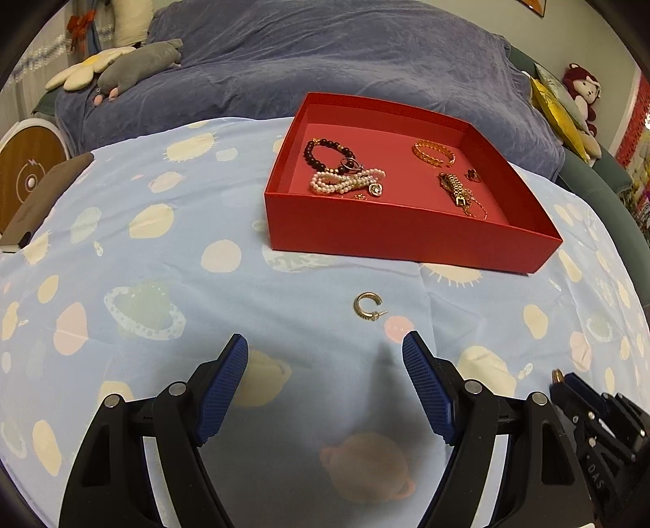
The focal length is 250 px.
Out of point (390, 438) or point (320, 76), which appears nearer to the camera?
point (390, 438)

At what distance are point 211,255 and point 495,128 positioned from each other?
3.243ft

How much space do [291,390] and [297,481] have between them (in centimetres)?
5.0

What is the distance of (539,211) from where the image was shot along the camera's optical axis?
0.17 m

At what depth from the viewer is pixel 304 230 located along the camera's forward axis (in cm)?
15.7

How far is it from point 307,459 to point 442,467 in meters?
0.07

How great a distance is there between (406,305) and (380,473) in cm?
10.4

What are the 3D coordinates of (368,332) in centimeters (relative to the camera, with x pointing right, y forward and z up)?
(2.5, 14.4, -3.4)

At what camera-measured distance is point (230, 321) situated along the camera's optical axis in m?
0.14

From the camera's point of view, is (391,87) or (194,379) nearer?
(194,379)

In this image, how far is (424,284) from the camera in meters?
0.17

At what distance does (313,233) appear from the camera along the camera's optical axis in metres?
0.16

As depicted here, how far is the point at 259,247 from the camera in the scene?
0.566 ft

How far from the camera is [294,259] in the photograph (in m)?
0.17

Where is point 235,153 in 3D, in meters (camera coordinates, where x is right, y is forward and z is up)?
(-0.101, 0.245, 0.134)

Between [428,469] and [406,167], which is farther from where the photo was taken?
[406,167]

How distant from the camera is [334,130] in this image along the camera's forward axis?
0.30 metres
